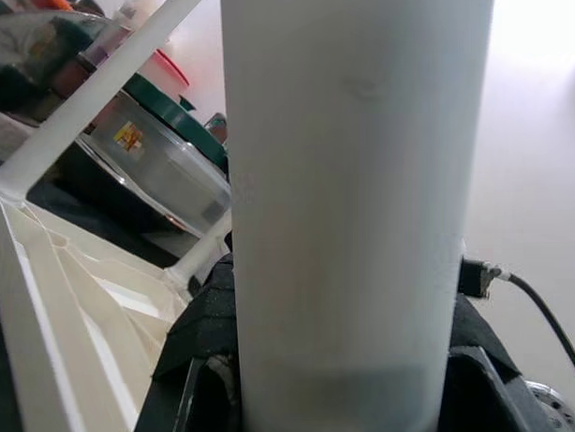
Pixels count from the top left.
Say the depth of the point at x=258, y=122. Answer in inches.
2 inches
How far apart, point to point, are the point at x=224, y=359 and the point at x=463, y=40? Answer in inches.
2 inches
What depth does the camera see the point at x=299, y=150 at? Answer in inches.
2 inches
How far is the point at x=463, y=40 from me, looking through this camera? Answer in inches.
2 inches
